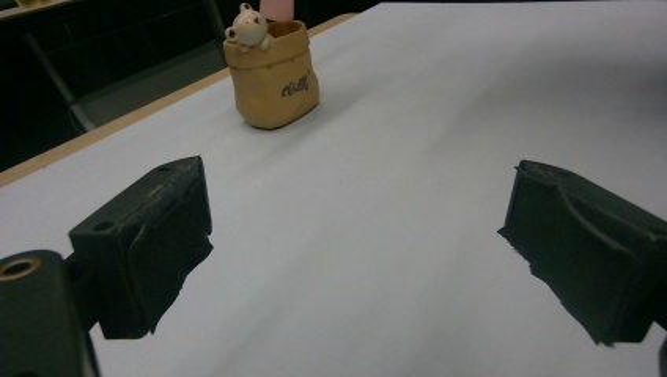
distance between the point at (601, 253) and the point at (523, 88) (cm):
29.8
camera proximity the point at (641, 159) vs the point at (194, 321):
point at (194, 321)
the point at (461, 102) distance from lens (cm):
31.3
